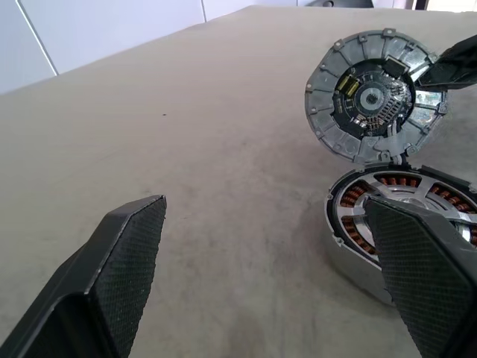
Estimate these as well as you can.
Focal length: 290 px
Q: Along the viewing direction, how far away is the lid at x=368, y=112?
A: About 7.2 in
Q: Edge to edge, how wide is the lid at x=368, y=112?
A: About 3.1 in
